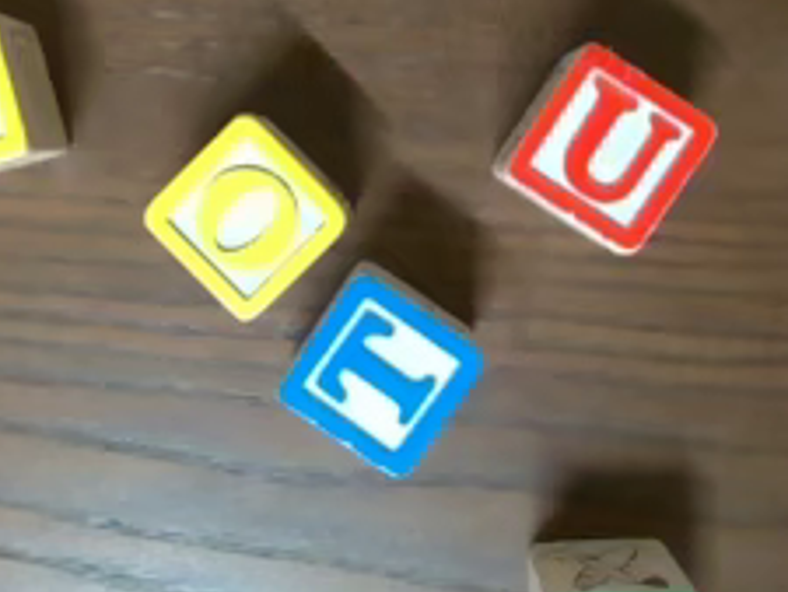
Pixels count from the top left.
> Sweeping a sheet leftward across the whole view, which ends up covered last: the red-faced cube at <604, 152> or the yellow cube at <246, 215>?
The yellow cube
> To slide the yellow cube at <246, 215> horizontally in the image until it touches the red-faced cube at <604, 152>, which way does the yellow cube at <246, 215> move, left or right?
Right
